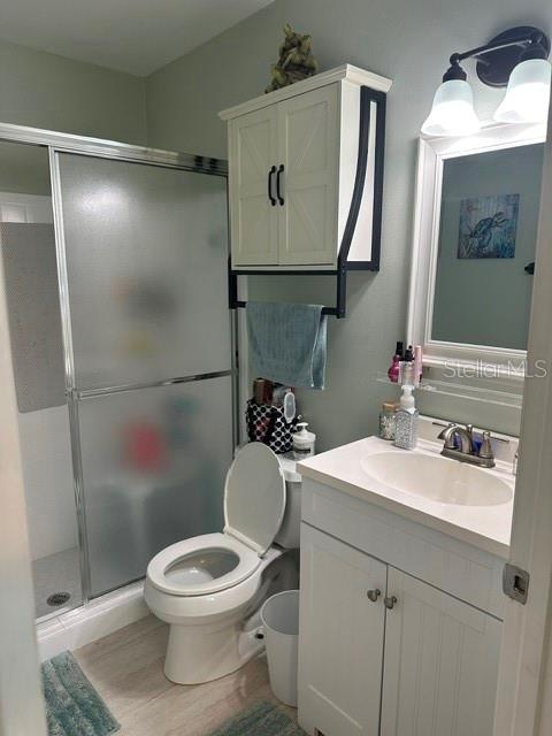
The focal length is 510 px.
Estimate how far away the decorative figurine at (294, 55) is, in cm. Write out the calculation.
Edges: (287, 25), (266, 93)
Actual size ≈ 25.7 cm
Size in pixels = sqrt((287 - 266)^2 + (93 - 25)^2) = 71 px
Distance = focal length * actual size / size in pixels = 510 * 25.7 / 71 = 184.6 cm
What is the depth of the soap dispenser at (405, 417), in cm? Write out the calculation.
Edges: (409, 385), (405, 449)
Actual size ≈ 21.7 cm
Size in pixels = sqrt((409 - 405)^2 + (449 - 385)^2) = 64 px
Distance = focal length * actual size / size in pixels = 510 * 21.7 / 64 = 172.9 cm
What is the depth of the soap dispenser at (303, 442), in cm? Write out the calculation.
Edges: (303, 421), (303, 458)
Actual size ≈ 14.8 cm
Size in pixels = 458 - 421 = 37 px
Distance = focal length * actual size / size in pixels = 510 * 14.8 / 37 = 204.0 cm
